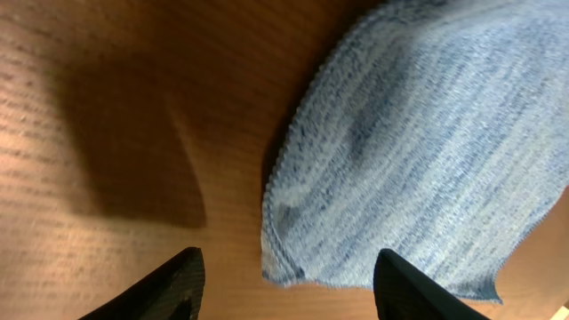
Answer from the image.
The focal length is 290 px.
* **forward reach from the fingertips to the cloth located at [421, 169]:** 62 mm
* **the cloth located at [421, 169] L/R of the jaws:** right
